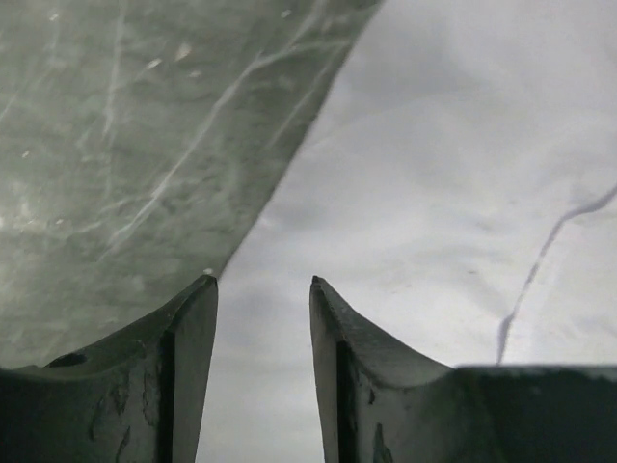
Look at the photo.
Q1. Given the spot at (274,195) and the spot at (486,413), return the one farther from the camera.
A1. The spot at (274,195).

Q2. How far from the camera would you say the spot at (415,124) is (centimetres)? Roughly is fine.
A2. 21 centimeters.

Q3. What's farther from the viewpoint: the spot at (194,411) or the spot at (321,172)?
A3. The spot at (321,172).

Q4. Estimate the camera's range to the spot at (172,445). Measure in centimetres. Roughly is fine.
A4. 8 centimeters.

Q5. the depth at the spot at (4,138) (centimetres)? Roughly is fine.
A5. 16 centimeters.

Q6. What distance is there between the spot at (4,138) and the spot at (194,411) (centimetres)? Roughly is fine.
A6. 13 centimeters.

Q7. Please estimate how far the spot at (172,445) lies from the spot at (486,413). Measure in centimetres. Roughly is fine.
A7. 7 centimeters.

